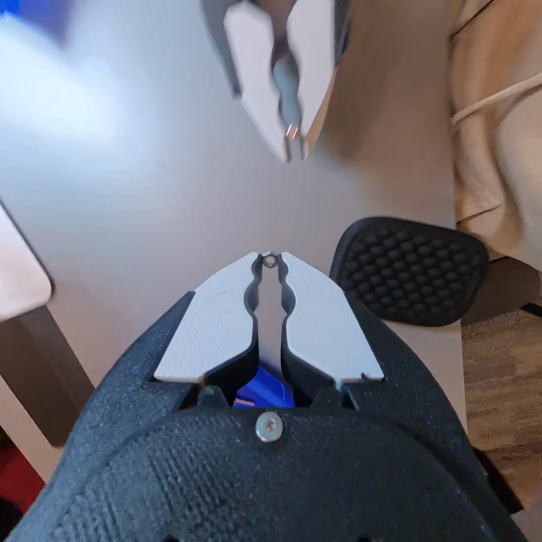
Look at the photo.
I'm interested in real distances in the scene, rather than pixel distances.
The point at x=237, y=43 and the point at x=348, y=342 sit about 193 millimetres from each other.
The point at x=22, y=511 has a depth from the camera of 1253 millimetres.
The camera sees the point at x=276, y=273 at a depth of 303 millimetres.
